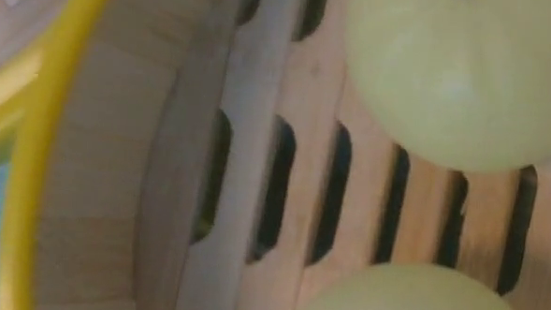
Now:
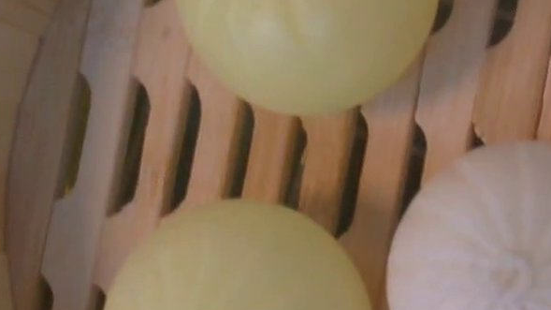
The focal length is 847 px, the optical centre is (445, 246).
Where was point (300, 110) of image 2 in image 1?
[473, 168]
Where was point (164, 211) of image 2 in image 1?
[309, 259]
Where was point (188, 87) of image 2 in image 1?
[338, 128]
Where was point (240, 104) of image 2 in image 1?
[396, 148]
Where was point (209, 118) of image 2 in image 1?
[360, 161]
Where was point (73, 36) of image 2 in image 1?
[211, 69]
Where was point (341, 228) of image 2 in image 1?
[505, 285]
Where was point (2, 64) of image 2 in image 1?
[138, 99]
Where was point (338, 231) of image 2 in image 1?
[501, 289]
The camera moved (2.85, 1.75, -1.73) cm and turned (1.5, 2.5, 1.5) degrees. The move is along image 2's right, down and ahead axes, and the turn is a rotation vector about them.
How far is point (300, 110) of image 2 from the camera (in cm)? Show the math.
In image 1: (473, 168)
Lens distortion: small
With the camera's turn undone = (473, 168) rotated by (-1.5, -2.5, -1.5) degrees = (434, 190)
Disparity in x = 434 − 300 = 134 px
Pixels from centre = 434 − 445 = -11 px
Depth = (focal length × move right − pixels from centre × move ahead) ÷ disparity = (847 × 2.85 − (-11) × (-1.73)) ÷ 134 = (2413.95 − 19.03) ÷ 134 = 2394.92 ÷ 134 = 17.9 cm
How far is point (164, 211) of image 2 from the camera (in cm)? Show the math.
In image 1: (309, 259)
Lens distortion: small
With the camera's turn undone = (309, 259) rotated by (-1.5, -2.5, -1.5) degrees = (271, 285)
Disparity in x = 271 − 164 = 107 px
Pixels from centre = 271 − 445 = -174 px
Depth = (focal length × move right − pixels from centre × move ahead) ÷ disparity = (847 × 2.85 − (-174) × (-1.73)) ÷ 107 = (2413.95 − 301.02) ÷ 107 = 2112.93 ÷ 107 = 19.7 cm
